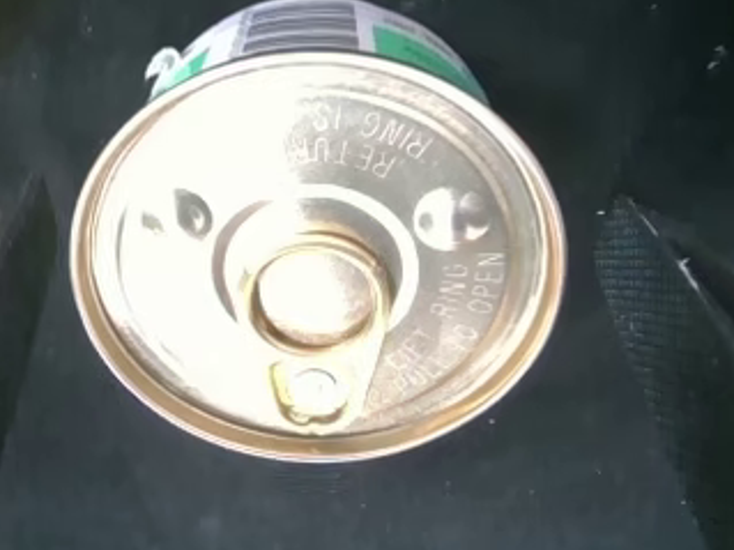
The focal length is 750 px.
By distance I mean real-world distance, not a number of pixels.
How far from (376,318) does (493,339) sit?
0.018 m

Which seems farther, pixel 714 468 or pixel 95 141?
pixel 95 141

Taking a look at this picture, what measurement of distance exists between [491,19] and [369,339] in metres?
0.052

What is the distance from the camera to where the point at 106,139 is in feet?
0.397

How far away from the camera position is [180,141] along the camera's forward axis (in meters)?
0.089

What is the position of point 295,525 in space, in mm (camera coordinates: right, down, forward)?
(-18, 60, 180)

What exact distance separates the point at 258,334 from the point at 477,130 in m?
0.038

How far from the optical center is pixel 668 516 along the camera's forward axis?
0.180 meters

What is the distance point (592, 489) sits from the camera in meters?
0.175

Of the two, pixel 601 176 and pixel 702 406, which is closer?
pixel 702 406

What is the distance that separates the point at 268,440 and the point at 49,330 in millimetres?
58

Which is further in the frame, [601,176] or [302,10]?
[601,176]

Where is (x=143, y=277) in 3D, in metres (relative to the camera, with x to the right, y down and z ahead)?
(-0.030, 0.000, 0.098)

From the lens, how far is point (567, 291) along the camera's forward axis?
0.467 feet

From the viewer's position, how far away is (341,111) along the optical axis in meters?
0.087

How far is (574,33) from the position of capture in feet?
0.378

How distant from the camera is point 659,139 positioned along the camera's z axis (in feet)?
0.413

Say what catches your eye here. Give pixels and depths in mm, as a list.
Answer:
- tin (318,258): 92 mm
